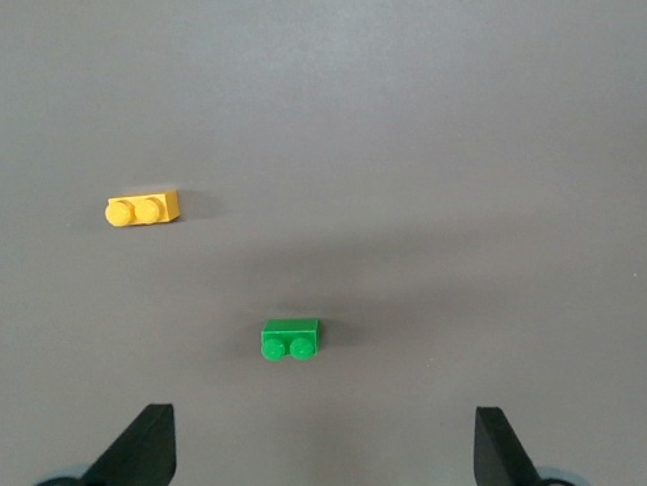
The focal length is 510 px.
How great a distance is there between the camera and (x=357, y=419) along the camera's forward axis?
65.1 cm

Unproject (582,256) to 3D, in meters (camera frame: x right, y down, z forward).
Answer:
(0.309, 0.017, 0.586)

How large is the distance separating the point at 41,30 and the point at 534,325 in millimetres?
656

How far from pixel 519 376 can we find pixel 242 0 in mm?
548

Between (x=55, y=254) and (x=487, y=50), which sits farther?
(x=55, y=254)

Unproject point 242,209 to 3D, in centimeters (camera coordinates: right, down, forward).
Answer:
(-9.3, -3.9, 59.6)

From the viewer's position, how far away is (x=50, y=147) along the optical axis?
59.2 centimetres

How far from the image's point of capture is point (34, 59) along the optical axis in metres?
0.570

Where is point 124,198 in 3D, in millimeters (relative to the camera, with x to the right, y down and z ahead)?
(-213, -47, 558)

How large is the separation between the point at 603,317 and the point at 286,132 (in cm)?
44.2

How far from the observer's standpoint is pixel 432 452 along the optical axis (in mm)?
657

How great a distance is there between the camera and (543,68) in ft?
1.771

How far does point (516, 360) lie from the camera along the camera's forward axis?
0.622 metres

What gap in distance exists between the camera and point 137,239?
0.612 m

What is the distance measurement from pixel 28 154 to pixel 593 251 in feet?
2.185

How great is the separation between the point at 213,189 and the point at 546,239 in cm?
39.4

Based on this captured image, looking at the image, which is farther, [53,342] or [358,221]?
[53,342]

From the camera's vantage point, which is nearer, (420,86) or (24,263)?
(420,86)

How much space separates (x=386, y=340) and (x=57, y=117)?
45.8 centimetres

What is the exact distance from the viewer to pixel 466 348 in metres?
0.622

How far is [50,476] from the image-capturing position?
27.27 inches
